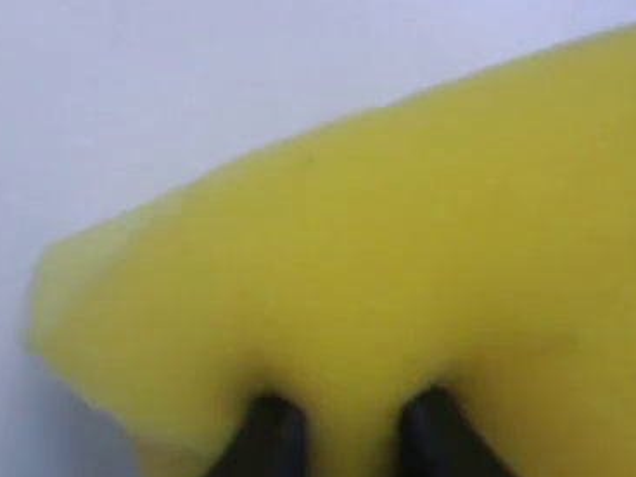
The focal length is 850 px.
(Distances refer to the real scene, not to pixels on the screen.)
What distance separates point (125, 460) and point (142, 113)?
2.58 inches

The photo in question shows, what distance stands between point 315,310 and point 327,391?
0.012 metres

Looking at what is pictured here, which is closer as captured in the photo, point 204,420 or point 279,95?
point 204,420

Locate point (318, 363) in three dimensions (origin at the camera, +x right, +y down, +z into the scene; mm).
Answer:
(0, 18, 123)

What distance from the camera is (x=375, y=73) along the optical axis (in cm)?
16.3

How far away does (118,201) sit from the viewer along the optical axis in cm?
16.1

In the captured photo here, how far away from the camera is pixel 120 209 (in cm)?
16.1

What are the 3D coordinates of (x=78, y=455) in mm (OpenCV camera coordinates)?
(-45, 41, 161)

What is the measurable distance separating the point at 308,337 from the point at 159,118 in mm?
60

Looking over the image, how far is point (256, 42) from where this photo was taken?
16.2 centimetres

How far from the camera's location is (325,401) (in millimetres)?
122

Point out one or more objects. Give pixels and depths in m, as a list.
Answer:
- sponge (486, 284): 0.131 m

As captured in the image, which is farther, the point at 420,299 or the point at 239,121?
the point at 239,121

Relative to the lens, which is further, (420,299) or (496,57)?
(496,57)

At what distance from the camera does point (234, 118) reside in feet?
0.531

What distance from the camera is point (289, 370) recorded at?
0.124 m

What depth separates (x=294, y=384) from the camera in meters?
0.123

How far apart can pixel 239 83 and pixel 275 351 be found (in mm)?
60
